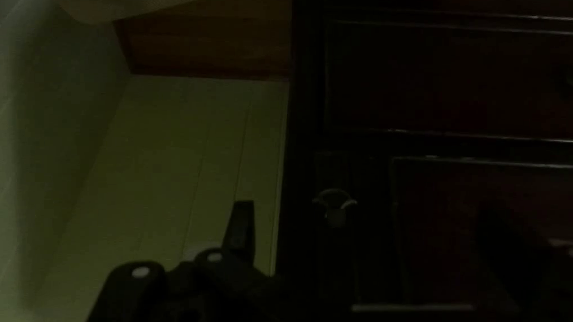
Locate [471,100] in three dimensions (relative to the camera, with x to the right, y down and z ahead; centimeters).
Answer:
(12.7, -4.2, 28.4)

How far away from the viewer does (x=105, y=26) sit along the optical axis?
3.011 feet

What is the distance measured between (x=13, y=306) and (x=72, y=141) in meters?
0.307

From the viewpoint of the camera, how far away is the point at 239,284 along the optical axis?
97 millimetres

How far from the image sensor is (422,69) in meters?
0.303

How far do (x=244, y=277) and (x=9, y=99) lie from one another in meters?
0.677

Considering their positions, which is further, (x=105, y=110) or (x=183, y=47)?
(x=183, y=47)

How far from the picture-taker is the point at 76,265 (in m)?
0.776

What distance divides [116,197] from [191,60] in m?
0.389

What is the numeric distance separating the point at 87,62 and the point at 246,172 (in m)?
0.395

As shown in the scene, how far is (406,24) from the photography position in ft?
1.111

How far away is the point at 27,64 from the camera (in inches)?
26.18

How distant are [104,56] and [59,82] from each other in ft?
0.620

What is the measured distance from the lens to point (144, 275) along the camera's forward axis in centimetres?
10.3

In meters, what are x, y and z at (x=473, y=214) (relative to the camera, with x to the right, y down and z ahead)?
(0.101, 0.029, 0.224)

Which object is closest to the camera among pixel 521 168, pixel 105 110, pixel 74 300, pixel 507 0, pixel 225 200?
pixel 521 168

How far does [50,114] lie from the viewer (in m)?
0.733

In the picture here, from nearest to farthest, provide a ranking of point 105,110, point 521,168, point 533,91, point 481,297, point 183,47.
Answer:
point 481,297 < point 521,168 < point 533,91 < point 105,110 < point 183,47

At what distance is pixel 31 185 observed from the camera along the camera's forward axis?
2.285 feet

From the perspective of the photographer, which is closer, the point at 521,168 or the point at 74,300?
the point at 521,168

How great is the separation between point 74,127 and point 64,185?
0.374 ft

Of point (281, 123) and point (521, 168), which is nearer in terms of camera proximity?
point (521, 168)

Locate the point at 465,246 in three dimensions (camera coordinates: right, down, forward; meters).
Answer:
(0.092, 0.044, 0.212)
